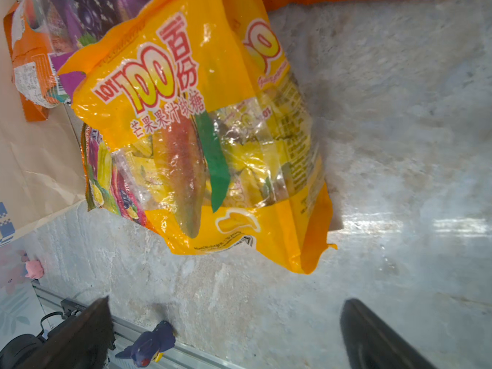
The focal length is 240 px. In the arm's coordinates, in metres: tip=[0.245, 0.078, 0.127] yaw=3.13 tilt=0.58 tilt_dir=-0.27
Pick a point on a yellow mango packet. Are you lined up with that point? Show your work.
Yellow mango packet: at (188, 96)
Going straight down, the gripper lands at: (272, 245)
Error right in the image ≈ -0.045 m
Error up in the image ≈ 0.073 m
Image right, in the arm's axes = (cos(yaw), sin(yaw)) = (cos(3.13), sin(3.13)) = (-1.000, 0.012)
Image up, in the arm's axes = (-sin(yaw), cos(yaw)) = (-0.012, -1.000)
Move = error right × image right + error up × image up = -0.045 × (-1.000, 0.012) + 0.073 × (-0.012, -1.000) = (0.044, -0.074) m
Goal = tip + move = (0.245, 0.078) + (0.044, -0.074) = (0.289, 0.004) m
Distance to move = √(0.044² + (-0.074)²) = 0.086 m
Lined up (within 0.02 m)? 0.086 ≥ 0.02, so no
